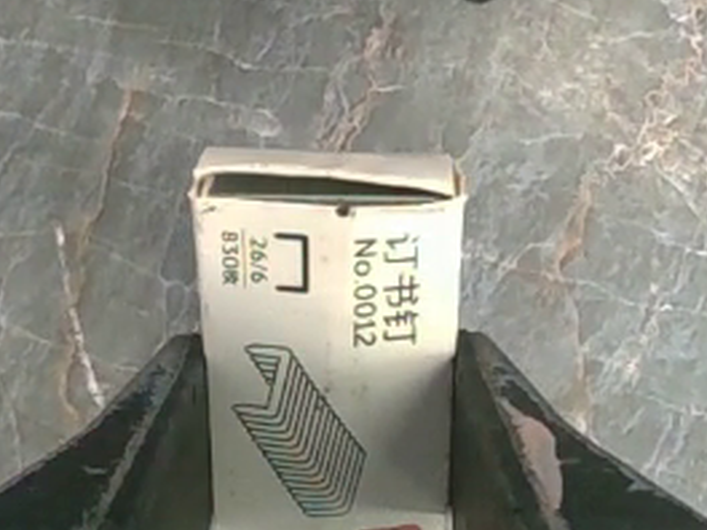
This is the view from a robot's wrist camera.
[INFO] nearer of the staple box @ (328,274) and pixel (263,76): The staple box @ (328,274).
[INFO] pixel (464,103) vs pixel (183,343) farther: Pixel (464,103).
[INFO] farther target (pixel (346,274), pixel (587,314)): Pixel (587,314).
[INFO] pixel (427,485) vs pixel (512,397) farther: Pixel (427,485).
[INFO] Euclidean pixel (346,274)–the staple box @ (328,274): 0.2 cm.
[INFO] pixel (183,343) distance from pixel (427,485): 3.4 cm.
